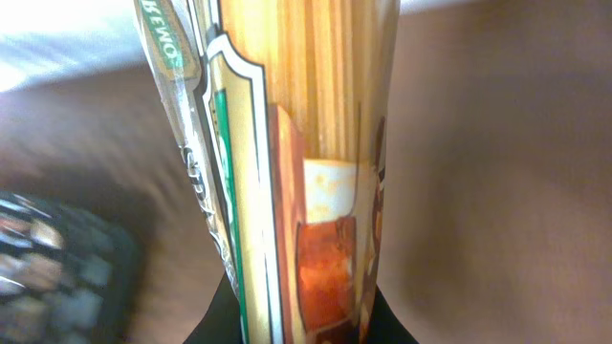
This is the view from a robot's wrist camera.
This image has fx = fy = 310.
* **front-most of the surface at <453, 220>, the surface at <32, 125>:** The surface at <453, 220>.
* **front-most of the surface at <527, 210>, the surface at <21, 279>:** The surface at <527, 210>.
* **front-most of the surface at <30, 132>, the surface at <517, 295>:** The surface at <517, 295>.
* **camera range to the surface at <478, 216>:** 21.0 cm.
